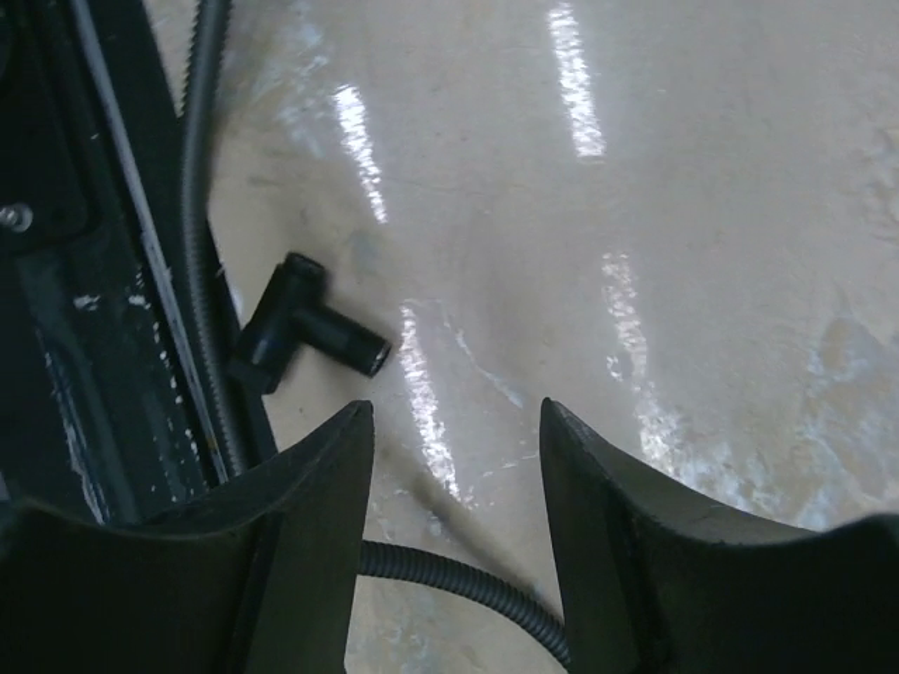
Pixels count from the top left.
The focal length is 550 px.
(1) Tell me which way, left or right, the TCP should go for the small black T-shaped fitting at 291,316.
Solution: left
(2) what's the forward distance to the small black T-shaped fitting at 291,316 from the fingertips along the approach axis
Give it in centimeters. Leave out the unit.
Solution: 8.7
